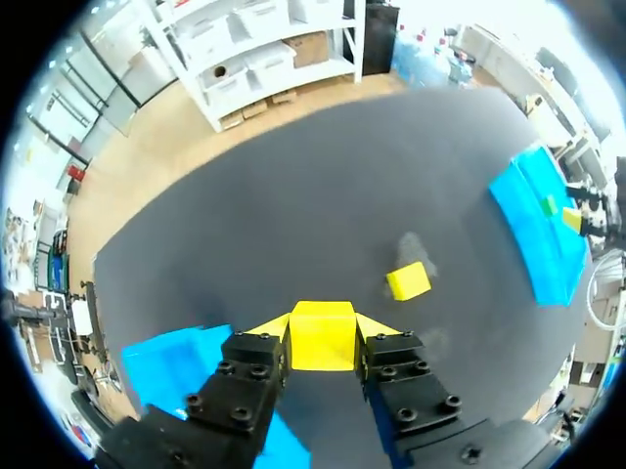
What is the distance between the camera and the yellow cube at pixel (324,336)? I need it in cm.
9.9 cm
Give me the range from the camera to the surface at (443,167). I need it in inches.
9.5 in
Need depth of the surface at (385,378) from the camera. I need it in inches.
2.4 in
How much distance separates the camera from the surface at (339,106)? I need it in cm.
27.3 cm
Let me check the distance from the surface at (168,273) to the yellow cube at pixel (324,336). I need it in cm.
24.9 cm
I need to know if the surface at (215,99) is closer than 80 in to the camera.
Yes
